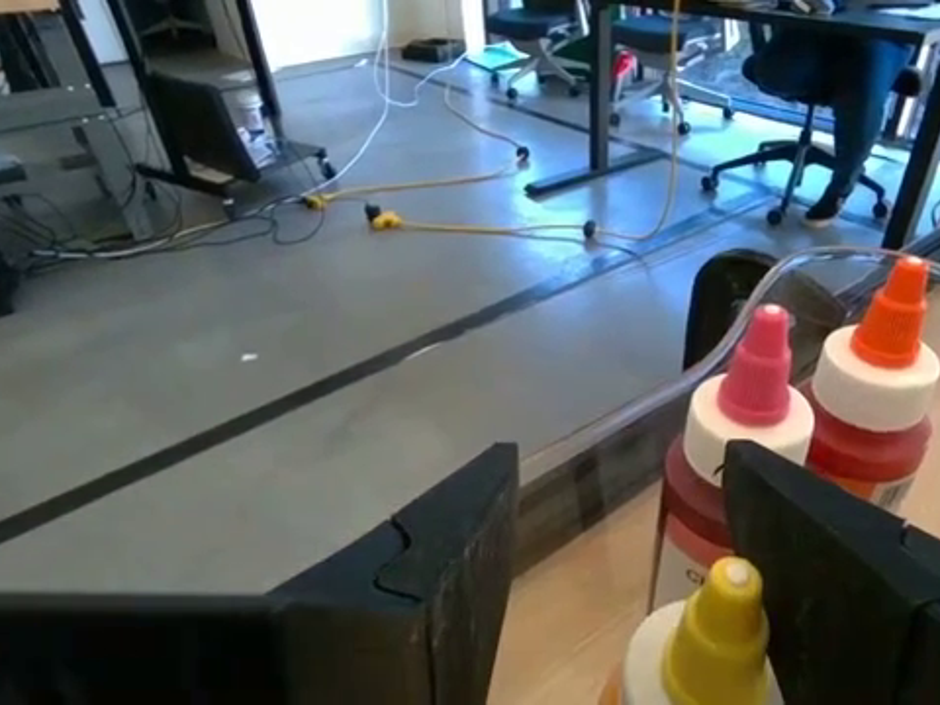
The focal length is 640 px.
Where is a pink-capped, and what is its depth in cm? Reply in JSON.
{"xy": [752, 400], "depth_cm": 13.7}
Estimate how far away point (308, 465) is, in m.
1.390
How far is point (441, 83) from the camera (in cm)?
405.7
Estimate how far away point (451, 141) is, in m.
3.143
